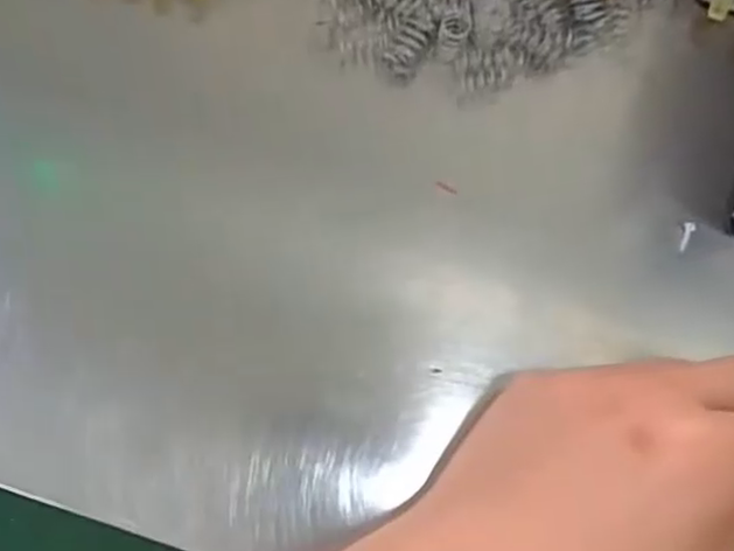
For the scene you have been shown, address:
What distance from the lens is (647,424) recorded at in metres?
0.18

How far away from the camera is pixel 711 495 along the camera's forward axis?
174 mm

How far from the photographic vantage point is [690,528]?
0.17m

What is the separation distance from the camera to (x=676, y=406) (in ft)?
0.61

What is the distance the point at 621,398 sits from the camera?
195 millimetres

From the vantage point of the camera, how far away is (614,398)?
196 millimetres

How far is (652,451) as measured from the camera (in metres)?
0.18
